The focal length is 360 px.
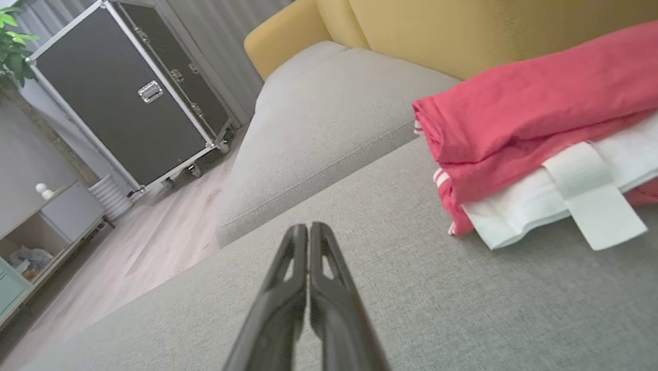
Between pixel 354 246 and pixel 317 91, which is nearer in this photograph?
pixel 354 246

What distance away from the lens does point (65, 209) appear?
245.9cm

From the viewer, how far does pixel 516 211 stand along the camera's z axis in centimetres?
21.4

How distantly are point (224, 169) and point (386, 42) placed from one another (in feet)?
5.354

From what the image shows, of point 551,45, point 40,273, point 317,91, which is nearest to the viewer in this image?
point 551,45

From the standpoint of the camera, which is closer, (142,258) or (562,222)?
(562,222)

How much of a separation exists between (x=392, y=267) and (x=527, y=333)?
9.7cm

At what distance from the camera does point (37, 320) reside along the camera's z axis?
193.0 centimetres

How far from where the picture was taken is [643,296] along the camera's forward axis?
16.8 cm

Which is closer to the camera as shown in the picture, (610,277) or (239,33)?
(610,277)

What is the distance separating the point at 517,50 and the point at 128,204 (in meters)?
3.411

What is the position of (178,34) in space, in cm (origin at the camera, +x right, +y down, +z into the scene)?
(-141.6, -142.3, 332.8)

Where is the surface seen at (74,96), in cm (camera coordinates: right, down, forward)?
(-177.2, -62.4, 237.7)

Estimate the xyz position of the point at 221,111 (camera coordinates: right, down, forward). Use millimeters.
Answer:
(-987, -675, 3241)

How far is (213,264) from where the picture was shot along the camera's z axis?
0.425 metres

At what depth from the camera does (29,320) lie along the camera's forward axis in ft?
6.580

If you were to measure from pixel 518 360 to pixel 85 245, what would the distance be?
11.350 ft

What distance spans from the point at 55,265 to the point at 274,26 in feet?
7.346

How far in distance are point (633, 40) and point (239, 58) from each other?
3.573 m

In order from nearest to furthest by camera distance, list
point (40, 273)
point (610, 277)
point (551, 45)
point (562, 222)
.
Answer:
point (610, 277)
point (562, 222)
point (551, 45)
point (40, 273)

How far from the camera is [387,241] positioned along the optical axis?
0.285 m

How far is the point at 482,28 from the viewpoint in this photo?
1.883 ft

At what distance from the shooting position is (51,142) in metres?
2.858
